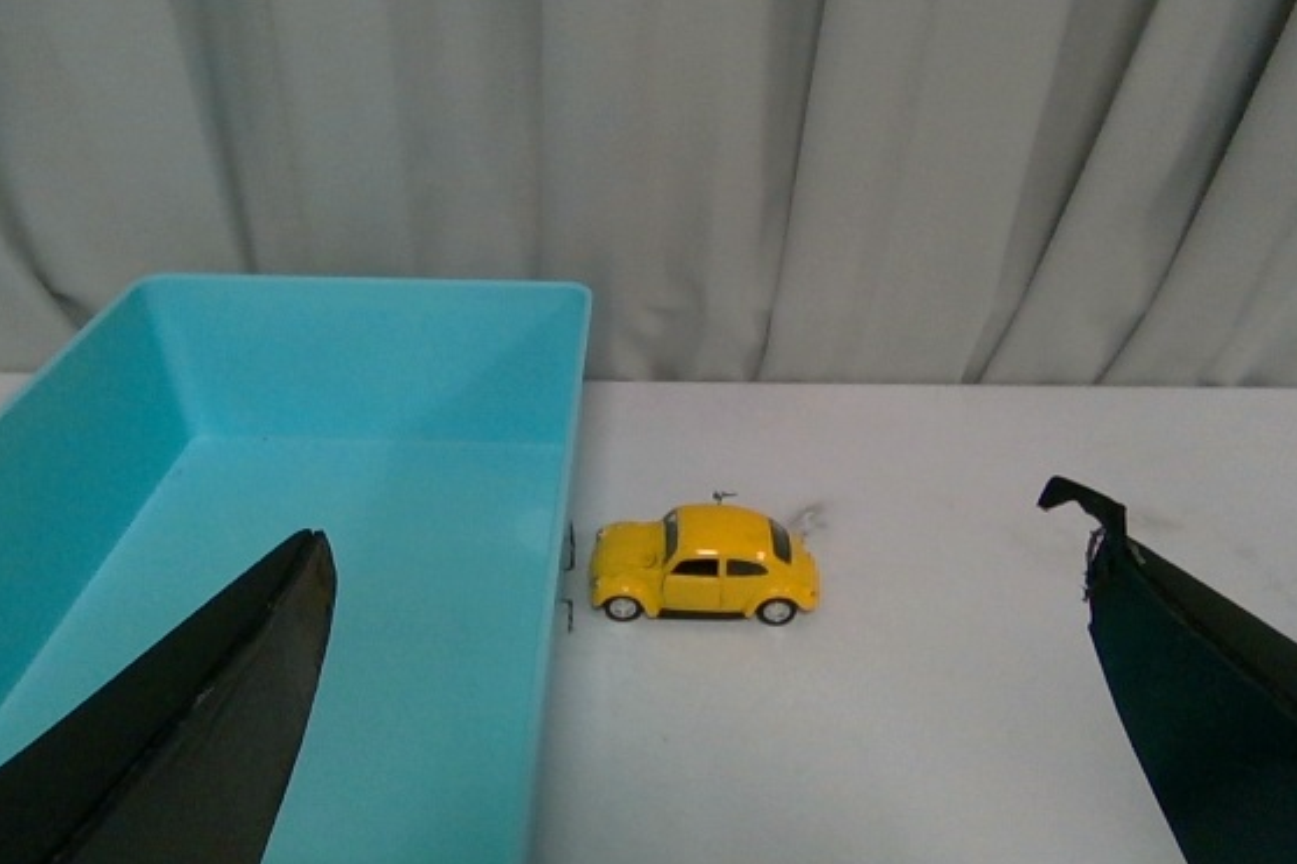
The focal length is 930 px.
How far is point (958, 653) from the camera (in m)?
0.415
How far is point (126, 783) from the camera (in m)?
0.065
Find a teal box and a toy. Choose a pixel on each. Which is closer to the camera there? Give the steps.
Teal box: pixel (224, 415), depth ≈ 52.9 cm
Toy: pixel (711, 560), depth ≈ 41.1 cm
Compare the depths: 41.1 < 52.9
Answer: toy
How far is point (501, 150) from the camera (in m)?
0.495
